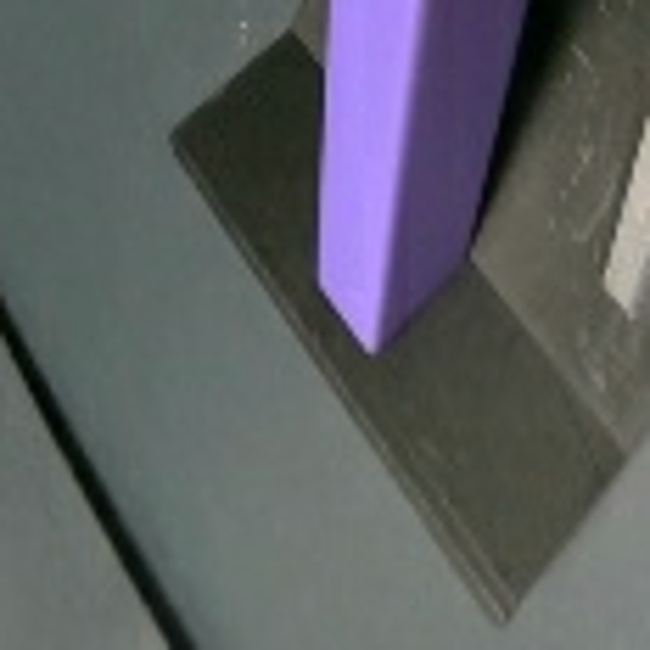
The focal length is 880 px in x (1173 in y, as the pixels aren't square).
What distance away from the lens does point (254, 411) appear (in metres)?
0.271

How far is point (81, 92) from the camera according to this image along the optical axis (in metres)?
0.299

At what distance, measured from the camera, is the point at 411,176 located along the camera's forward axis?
0.157 meters

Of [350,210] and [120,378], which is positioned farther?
[120,378]

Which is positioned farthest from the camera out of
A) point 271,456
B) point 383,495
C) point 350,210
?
point 271,456

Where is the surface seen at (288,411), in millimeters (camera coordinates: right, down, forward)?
(-10, 19, 262)

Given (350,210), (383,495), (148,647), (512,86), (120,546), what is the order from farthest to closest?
(120,546), (148,647), (383,495), (512,86), (350,210)

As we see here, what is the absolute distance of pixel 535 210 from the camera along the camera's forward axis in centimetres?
19.8

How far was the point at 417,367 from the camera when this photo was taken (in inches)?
7.94

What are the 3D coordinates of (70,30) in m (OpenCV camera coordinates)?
(-0.086, -0.075, 0.298)

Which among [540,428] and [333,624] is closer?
[540,428]

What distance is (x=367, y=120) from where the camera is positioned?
15.1 cm

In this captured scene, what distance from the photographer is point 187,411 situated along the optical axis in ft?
0.946

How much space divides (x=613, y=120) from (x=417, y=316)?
0.056 m

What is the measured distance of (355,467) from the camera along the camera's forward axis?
0.250 metres

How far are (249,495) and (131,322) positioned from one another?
0.203 feet

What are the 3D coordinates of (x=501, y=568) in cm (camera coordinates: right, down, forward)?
(3.8, 3.8, 18.7)

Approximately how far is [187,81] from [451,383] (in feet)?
0.388

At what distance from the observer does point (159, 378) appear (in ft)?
0.967

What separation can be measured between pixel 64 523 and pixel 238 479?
2.78 inches

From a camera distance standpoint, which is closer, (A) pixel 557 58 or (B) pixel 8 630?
(A) pixel 557 58

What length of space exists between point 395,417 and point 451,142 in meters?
0.056

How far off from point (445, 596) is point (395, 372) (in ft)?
0.200
